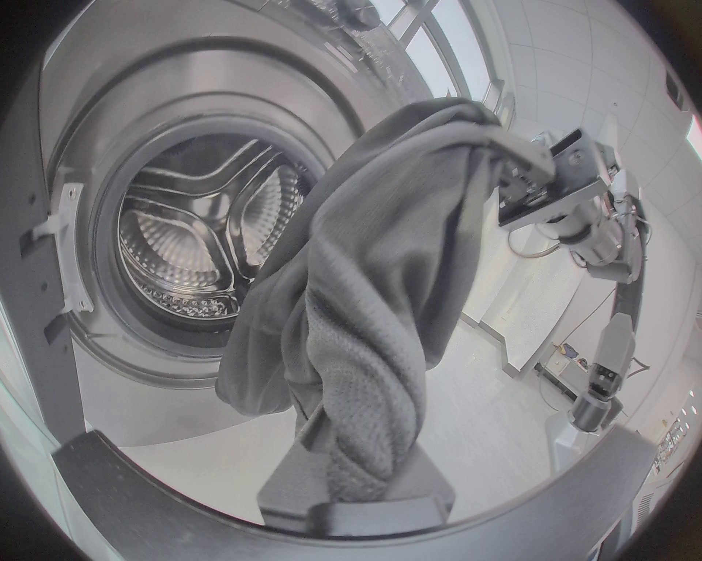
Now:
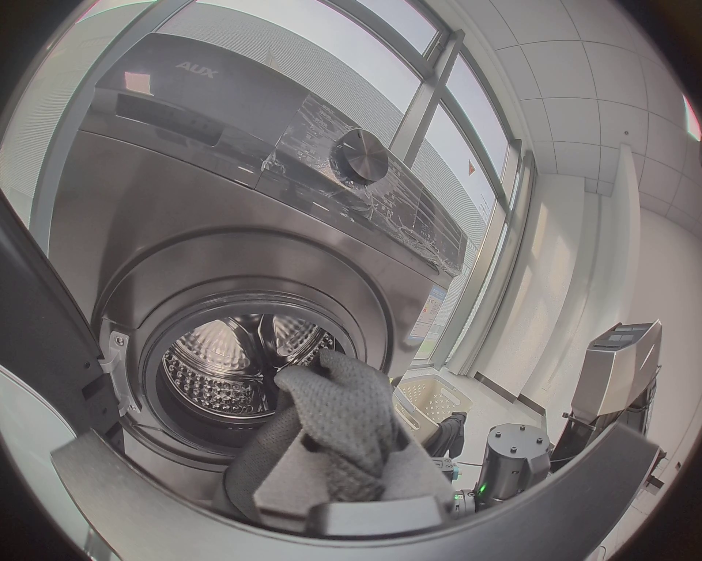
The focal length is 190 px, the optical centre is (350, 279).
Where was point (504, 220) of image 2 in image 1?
hidden
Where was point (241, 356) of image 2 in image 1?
[210, 267]
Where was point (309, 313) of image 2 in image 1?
[294, 143]
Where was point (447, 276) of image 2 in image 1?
hidden
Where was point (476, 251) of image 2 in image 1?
hidden
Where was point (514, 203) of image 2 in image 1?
hidden
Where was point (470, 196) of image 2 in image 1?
hidden
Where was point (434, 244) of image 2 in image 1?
hidden
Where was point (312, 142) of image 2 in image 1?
out of view
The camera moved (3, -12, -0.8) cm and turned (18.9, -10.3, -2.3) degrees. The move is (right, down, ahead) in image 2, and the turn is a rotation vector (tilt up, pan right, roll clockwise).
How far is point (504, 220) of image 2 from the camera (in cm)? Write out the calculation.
Match in image 1: hidden, so can't triangulate
Depth ≈ 162.5 cm
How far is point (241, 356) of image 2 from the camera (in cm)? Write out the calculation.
Match in image 1: (210, 267)
Lens distortion: too large to triangulate
Depth ≈ 48.4 cm
